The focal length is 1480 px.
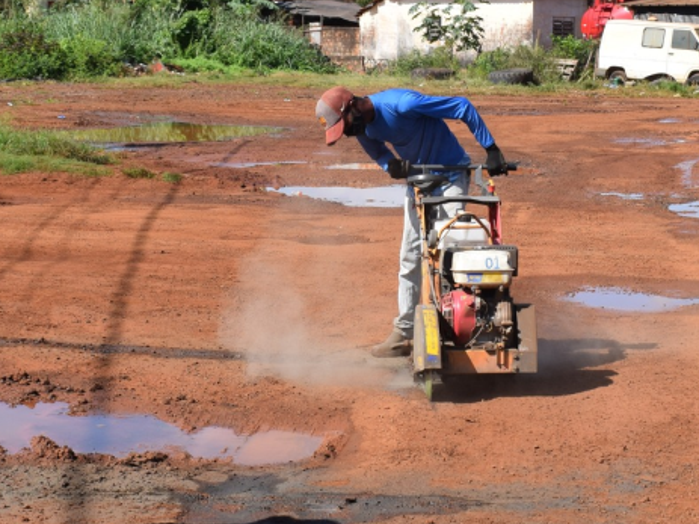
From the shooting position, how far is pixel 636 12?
45634 mm

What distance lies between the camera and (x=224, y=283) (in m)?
9.96

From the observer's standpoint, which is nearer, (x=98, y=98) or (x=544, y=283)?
(x=544, y=283)

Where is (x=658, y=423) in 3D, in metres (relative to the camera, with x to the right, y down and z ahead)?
(1.38, 0.72, 6.54)

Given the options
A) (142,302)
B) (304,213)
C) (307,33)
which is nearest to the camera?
(142,302)

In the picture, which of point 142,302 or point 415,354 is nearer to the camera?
point 415,354

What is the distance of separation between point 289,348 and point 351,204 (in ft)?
19.9

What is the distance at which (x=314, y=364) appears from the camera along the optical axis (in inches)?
307

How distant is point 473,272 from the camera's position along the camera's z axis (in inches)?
270

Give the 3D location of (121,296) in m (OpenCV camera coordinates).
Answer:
(-1.42, 0.22, 9.33)

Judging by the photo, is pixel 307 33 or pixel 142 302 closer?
pixel 142 302

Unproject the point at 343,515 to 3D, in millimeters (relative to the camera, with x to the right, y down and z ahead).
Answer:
(-21, 916, 5352)

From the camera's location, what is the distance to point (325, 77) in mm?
37831

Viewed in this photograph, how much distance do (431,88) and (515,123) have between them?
28.5 ft

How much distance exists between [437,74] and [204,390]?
99.4ft

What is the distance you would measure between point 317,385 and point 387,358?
660 millimetres

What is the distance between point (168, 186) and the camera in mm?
15193

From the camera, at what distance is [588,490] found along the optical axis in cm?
561

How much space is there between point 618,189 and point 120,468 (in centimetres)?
1074

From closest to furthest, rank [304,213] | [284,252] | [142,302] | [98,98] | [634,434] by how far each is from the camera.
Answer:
[634,434] < [142,302] < [284,252] < [304,213] < [98,98]

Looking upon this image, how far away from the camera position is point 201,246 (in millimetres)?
11411

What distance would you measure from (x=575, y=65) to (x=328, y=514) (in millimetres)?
32480

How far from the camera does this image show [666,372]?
749 centimetres
